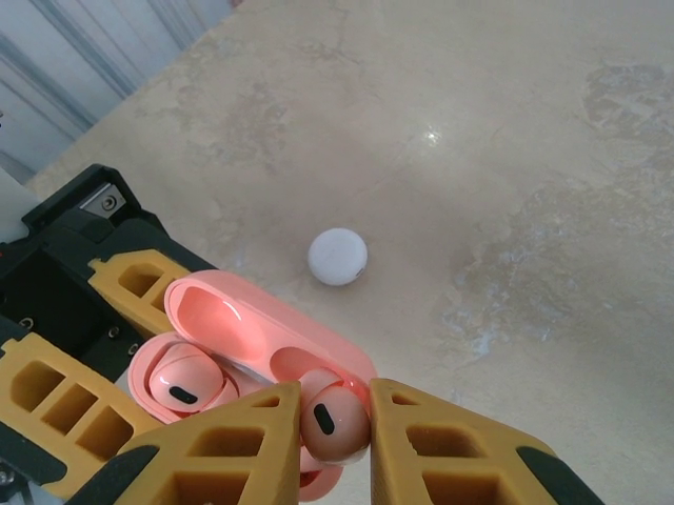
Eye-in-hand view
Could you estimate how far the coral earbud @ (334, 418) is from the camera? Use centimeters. The coral earbud @ (334, 418) sits about 8.4 centimeters away.
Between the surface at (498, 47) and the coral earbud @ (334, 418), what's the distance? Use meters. Roughly 0.438 meters in a straight line.
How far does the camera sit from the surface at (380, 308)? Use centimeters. Looks like 32.9 centimeters.
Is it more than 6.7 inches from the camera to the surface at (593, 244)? yep
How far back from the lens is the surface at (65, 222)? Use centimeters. 13.3 centimeters or so.
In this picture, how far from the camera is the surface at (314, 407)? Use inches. Its depth is about 3.4 inches.
